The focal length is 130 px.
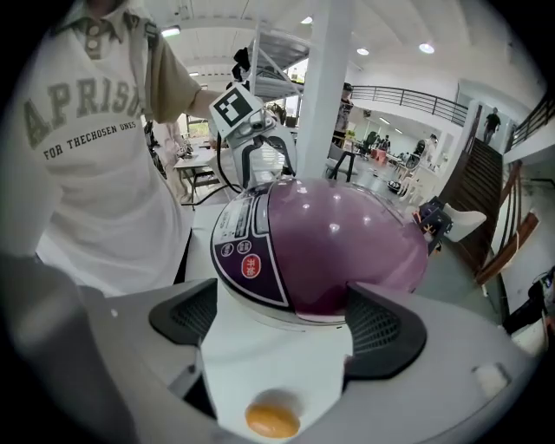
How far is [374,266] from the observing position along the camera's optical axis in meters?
0.110

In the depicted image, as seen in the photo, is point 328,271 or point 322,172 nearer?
point 328,271

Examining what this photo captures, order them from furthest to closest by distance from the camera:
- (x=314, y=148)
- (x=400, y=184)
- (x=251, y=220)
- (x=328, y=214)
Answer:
(x=400, y=184) → (x=314, y=148) → (x=251, y=220) → (x=328, y=214)

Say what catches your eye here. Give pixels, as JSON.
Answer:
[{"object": "orange-yellow rounded blob", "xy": [273, 417]}]

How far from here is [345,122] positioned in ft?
6.059

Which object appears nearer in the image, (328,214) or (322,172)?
(328,214)

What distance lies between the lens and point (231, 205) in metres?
0.203

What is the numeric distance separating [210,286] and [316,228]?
10.8 cm

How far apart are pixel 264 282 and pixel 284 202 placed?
0.102 metres

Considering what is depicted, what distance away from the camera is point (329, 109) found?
2.759 ft

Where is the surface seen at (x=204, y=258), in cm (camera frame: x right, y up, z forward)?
(-22.1, -11.5, 33.2)

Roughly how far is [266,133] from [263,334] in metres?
0.403

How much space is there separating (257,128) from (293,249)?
222 millimetres

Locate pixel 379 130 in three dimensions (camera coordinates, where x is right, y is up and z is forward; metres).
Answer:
(3.842, 3.481, 3.823)

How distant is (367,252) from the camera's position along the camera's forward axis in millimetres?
113

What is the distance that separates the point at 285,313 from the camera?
95 millimetres

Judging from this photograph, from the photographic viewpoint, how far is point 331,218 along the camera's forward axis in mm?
122

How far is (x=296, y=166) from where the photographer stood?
257 mm
